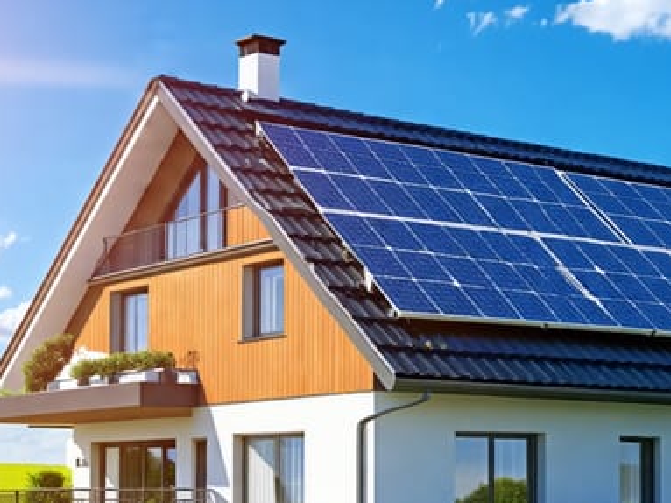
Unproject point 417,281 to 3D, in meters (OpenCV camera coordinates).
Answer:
(1.20, 0.43, 24.09)

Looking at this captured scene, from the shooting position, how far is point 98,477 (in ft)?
104

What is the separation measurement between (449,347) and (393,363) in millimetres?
1392

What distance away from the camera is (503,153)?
104 feet

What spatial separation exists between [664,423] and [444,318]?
16.8 ft

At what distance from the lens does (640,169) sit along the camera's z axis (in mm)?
34882

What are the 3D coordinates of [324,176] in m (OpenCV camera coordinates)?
(-0.17, -1.21, 26.61)

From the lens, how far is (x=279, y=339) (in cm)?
2551

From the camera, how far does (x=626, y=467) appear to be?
26.1 m

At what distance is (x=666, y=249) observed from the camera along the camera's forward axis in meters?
29.9

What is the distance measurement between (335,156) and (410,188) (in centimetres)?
136

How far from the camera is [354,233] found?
24.9m

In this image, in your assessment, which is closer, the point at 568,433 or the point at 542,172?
the point at 568,433

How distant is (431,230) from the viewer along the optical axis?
26.1 metres

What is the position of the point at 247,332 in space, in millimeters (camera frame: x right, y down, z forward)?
(-1396, 1289, 26505)

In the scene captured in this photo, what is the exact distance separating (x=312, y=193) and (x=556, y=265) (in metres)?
4.27

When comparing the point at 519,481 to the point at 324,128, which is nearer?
the point at 519,481

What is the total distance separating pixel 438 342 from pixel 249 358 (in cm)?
399

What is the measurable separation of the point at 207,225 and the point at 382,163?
3.15 m

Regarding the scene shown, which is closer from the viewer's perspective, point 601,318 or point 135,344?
point 601,318

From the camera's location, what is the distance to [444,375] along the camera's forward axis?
22632mm
